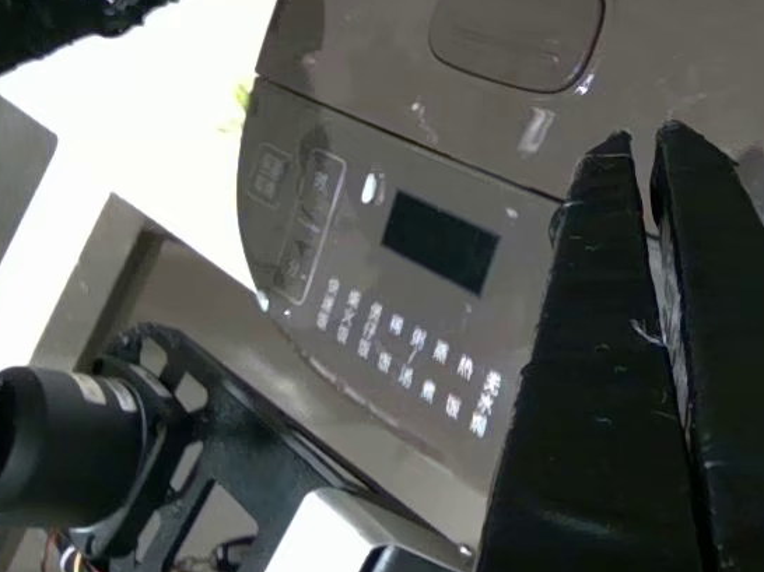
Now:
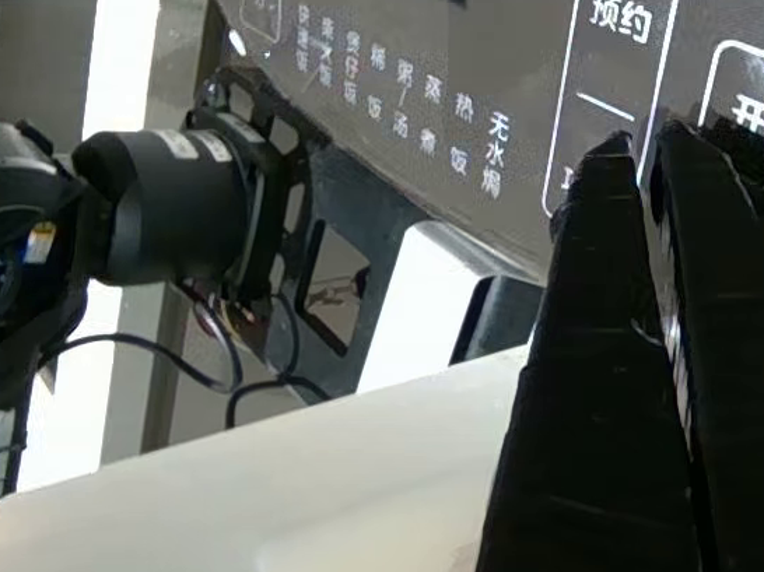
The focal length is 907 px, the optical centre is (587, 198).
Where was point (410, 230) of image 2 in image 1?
[309, 495]
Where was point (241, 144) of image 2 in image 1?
[148, 396]
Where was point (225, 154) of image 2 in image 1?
[131, 404]
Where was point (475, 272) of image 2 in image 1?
[368, 540]
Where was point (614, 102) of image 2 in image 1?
hidden
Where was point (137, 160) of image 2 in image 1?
[49, 396]
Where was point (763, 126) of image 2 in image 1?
hidden
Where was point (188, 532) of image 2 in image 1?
out of view
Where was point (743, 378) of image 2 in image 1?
on the gripper
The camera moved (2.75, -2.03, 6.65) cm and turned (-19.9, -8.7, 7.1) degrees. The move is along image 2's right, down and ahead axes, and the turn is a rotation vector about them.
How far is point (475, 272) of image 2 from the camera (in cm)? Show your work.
In image 1: (368, 540)
Lens distortion: small
Corrected for the turn = (368, 540) rotated by (19.9, 8.7, -7.1) degrees = (541, 221)
Disparity in x = 541 - 475 = 66 px
Pixels from centre = 541 - 587 = -46 px
Depth = (focal length * move right - pixels from centre * move ahead) / disparity = (907 * 2.75 - (-46) * 6.65) / 66 = (2494.25 - (-305.9)) / 66 = 2800.15 / 66 = 42.4 cm
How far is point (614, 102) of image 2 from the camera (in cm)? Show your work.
In image 1: hidden, so can't triangulate
Estimated depth ≈ 14.1 cm
